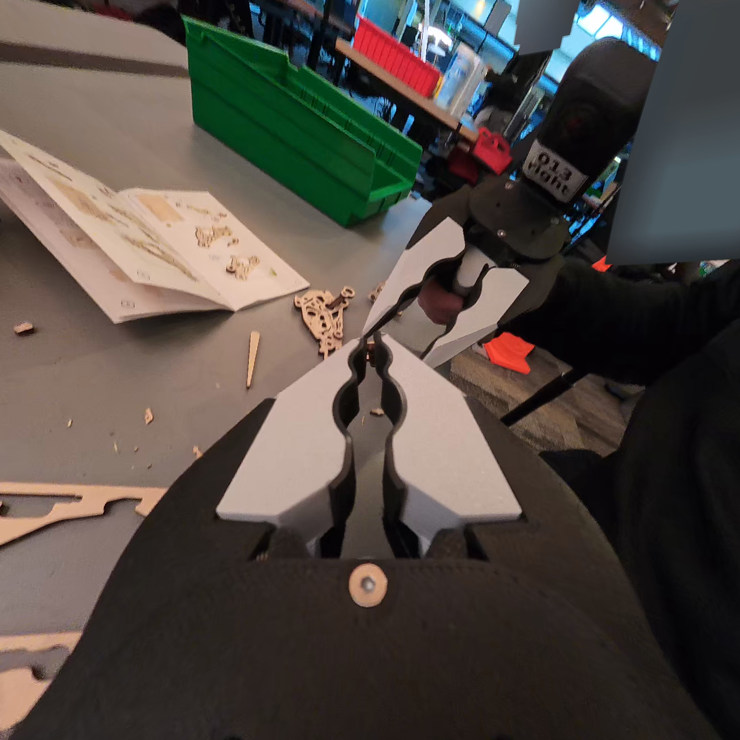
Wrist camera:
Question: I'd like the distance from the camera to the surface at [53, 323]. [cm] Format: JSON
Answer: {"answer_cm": 18.6}

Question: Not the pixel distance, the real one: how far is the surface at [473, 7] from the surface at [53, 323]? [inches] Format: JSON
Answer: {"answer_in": 270.4}

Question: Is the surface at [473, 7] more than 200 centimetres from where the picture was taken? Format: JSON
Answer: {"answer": true}

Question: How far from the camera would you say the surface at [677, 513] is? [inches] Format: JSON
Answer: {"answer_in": 7.1}

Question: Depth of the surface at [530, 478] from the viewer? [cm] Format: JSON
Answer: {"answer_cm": 7.0}

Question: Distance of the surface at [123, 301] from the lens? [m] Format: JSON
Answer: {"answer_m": 0.186}

